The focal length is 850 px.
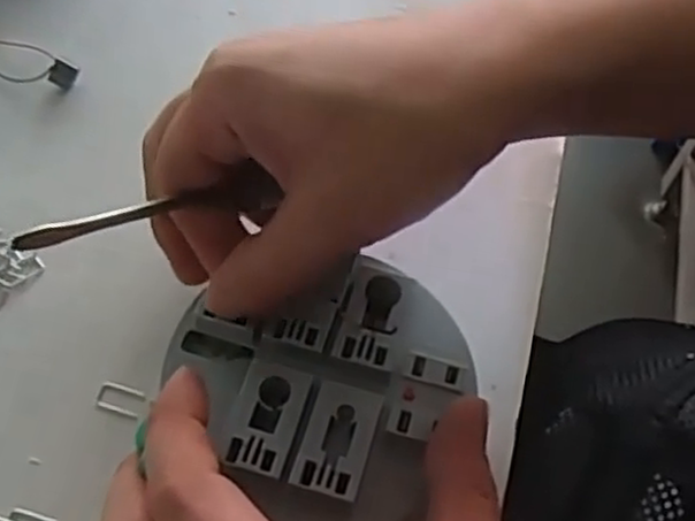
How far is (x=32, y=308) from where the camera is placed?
0.305 metres

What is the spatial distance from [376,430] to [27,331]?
0.130 metres

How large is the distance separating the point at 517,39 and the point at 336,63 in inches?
1.98

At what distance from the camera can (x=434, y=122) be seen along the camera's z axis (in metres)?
0.235

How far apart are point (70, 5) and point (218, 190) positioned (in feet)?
0.562

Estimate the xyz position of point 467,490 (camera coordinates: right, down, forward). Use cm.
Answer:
(3.5, 6.6, 24.6)

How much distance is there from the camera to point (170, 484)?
21.3 cm

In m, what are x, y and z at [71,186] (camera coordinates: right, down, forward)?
(-0.109, -0.029, 0.335)

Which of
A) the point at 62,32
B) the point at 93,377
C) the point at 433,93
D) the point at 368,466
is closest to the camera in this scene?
the point at 433,93

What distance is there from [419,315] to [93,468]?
0.390ft

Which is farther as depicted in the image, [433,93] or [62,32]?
[62,32]

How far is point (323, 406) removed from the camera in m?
0.273

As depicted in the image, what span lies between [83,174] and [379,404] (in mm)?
155

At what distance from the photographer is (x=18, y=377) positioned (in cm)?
29.1

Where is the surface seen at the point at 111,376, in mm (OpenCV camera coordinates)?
(-82, 40, 293)

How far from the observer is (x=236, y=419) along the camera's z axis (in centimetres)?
26.8

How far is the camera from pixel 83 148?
34.6 cm

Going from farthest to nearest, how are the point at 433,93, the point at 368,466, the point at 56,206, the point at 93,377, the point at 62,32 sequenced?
1. the point at 62,32
2. the point at 56,206
3. the point at 93,377
4. the point at 368,466
5. the point at 433,93

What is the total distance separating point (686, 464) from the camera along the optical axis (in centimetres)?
34.7

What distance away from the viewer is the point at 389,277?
0.977 feet

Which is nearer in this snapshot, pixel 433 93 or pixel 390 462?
pixel 433 93

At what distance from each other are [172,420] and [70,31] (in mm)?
218

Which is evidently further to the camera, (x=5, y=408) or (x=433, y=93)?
(x=5, y=408)
